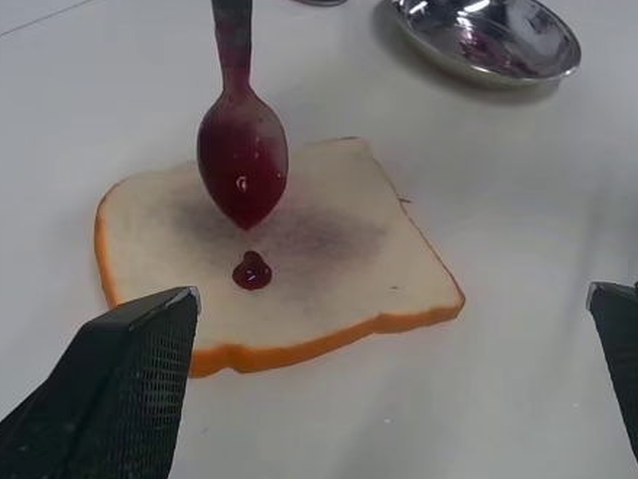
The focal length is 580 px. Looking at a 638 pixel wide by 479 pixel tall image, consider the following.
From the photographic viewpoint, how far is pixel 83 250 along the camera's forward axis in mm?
229

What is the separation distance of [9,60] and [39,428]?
0.937 feet

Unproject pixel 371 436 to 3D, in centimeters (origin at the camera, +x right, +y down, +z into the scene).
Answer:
(1.9, 7.0, 20.1)

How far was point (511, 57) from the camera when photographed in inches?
16.02

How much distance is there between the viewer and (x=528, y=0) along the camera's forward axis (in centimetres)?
41.9

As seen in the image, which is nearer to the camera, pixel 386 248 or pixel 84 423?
pixel 84 423

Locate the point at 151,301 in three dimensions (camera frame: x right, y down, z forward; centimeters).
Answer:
(-2.7, 1.0, 9.3)

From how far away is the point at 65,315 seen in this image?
210mm

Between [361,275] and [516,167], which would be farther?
[516,167]

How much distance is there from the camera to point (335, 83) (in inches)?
13.46

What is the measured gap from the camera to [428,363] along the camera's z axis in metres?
0.225

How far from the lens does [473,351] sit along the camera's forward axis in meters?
0.233

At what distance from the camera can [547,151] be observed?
34.2 cm

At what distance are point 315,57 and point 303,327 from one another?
20.3cm

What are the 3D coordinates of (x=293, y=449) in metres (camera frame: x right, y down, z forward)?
(-0.008, 0.071, 0.192)

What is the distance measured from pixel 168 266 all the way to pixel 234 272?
0.079ft

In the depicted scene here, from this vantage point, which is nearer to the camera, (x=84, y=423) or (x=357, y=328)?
(x=84, y=423)

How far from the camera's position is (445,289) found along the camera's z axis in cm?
24.0

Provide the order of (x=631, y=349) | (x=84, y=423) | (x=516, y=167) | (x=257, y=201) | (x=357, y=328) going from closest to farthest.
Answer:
(x=84, y=423) → (x=631, y=349) → (x=257, y=201) → (x=357, y=328) → (x=516, y=167)

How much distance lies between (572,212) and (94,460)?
295 millimetres

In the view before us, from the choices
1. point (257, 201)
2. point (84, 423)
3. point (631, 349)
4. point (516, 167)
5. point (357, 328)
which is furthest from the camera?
point (516, 167)

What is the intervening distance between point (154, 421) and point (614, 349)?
7.3 cm

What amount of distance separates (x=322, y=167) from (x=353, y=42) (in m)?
0.142
